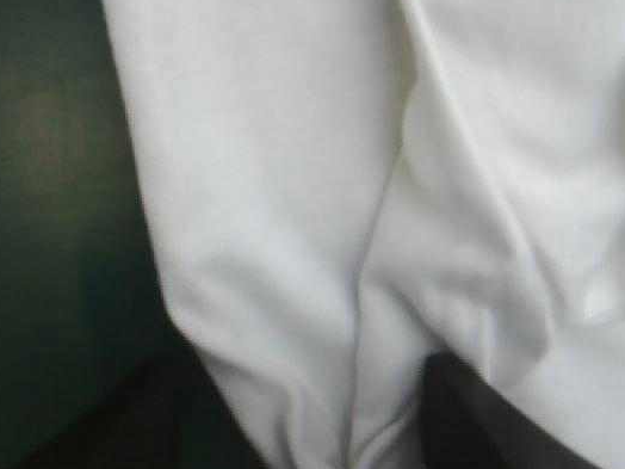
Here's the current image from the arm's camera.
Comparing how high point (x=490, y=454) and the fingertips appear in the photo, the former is lower.
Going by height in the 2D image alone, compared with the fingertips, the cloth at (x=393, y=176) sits higher.
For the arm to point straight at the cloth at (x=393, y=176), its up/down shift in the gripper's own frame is 4.6 centimetres up.
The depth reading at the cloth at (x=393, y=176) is 10.6 centimetres.
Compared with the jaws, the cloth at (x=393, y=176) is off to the right.
